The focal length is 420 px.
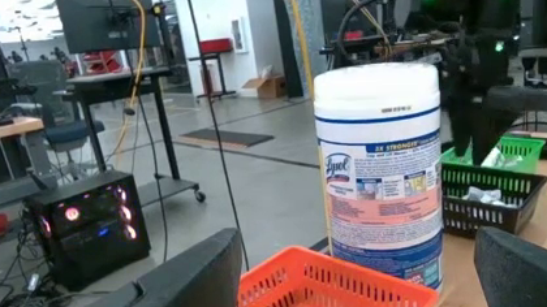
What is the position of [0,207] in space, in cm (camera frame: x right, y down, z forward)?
(-133.0, 26.9, 219.8)

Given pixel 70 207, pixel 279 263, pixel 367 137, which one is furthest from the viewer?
pixel 70 207

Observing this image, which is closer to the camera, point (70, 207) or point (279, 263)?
point (279, 263)

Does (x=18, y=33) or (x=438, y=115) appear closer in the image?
(x=438, y=115)

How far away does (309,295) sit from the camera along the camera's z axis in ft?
1.27

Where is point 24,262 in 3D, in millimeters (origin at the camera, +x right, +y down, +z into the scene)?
(-1418, 627, 2541)

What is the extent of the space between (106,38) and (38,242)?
120.4cm

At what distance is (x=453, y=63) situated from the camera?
43.4cm

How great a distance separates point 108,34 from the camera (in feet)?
8.18

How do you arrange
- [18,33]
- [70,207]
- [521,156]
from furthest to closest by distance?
[18,33] > [70,207] > [521,156]

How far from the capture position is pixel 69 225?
2.26 m

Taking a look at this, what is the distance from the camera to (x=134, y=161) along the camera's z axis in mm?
4018

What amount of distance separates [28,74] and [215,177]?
160.2cm

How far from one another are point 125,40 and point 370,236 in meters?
2.52

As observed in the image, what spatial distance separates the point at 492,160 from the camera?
57.4 cm

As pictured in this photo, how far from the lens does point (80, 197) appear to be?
2286 mm

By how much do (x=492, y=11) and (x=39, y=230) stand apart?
237.2cm

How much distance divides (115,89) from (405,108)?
9.792 ft

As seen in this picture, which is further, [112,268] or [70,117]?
[70,117]

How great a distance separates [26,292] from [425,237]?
93.32 inches

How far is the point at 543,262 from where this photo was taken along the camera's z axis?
0.08m

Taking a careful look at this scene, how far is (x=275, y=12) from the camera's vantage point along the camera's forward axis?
6394 millimetres

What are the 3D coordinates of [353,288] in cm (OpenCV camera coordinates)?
(6.8, 11.4, 34.7)
